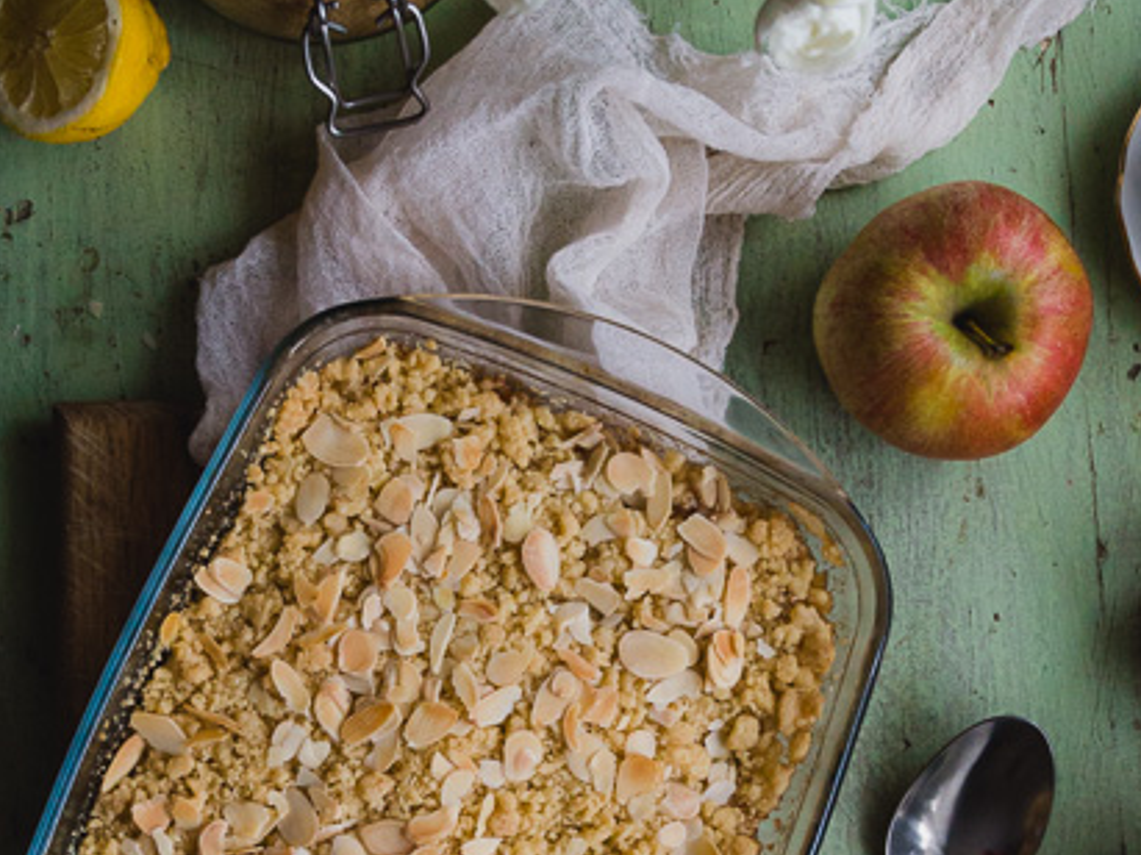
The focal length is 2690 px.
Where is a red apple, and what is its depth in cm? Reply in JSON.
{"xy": [956, 320], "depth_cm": 80.5}
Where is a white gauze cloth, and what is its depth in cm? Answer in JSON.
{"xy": [620, 159], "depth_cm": 81.0}
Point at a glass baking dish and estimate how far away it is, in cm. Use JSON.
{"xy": [792, 839], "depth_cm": 79.2}
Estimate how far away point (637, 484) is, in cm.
79.0
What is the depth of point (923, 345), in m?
0.79
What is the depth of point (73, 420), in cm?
81.7
